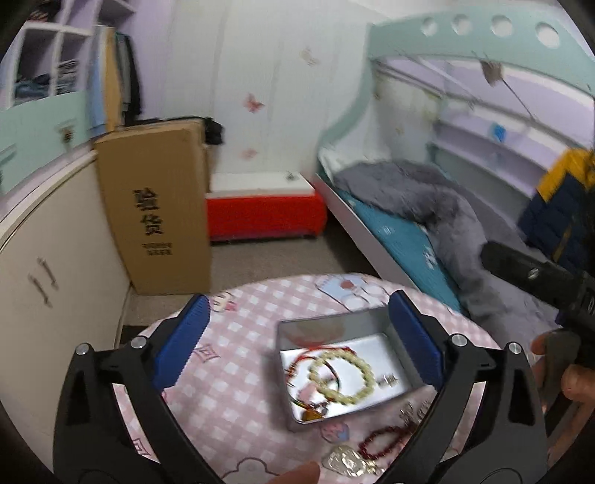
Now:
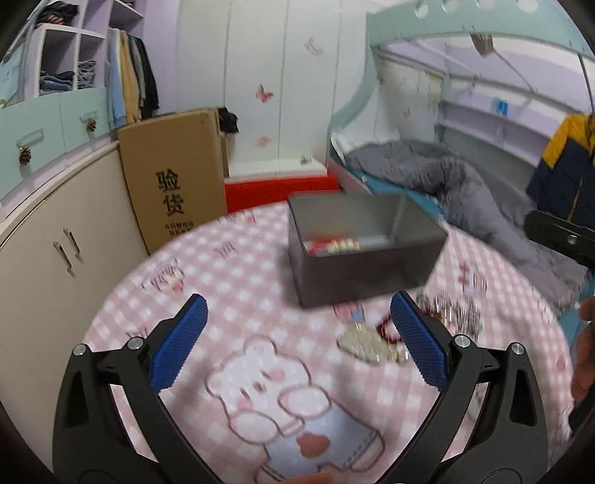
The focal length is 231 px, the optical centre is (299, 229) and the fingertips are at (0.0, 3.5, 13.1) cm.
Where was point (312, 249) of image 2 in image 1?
[299, 356]
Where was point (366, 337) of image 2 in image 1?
[348, 456]
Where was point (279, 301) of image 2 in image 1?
[267, 422]
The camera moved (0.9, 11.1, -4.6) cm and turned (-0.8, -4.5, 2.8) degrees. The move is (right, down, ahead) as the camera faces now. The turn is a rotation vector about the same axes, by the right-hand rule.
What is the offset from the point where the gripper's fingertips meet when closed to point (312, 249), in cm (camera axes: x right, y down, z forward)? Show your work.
Match in image 1: (299, 356)
Lens distortion: too large to triangulate
Depth ≈ 25.7 cm
Right of the camera = (x - centre x) * depth / focal length = (312 - 299) * 25.7 / 231 = 1.4 cm
Down from the camera = (y - centre y) * depth / focal length = (249 - 229) * 25.7 / 231 = 2.2 cm
Offset = (right, down, depth) - fingertips = (1.4, 2.2, 25.7) - (0.0, 3.5, 13.1) = (1.4, -1.3, 12.6) cm
If I closed now, would that point be between the fingertips? no
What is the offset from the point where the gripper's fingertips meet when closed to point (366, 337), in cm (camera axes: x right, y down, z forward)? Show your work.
Match in image 1: (348, 456)
Lens distortion: too large to triangulate
Depth ≈ 17.2 cm
Right of the camera ≈ 5.6 cm
Down from the camera ≈ 9.0 cm
Offset = (right, down, depth) - fingertips = (5.6, 9.0, 17.2) - (0.0, 3.5, 13.1) = (5.6, 5.5, 4.1) cm
If I closed now, would that point be between the fingertips? no
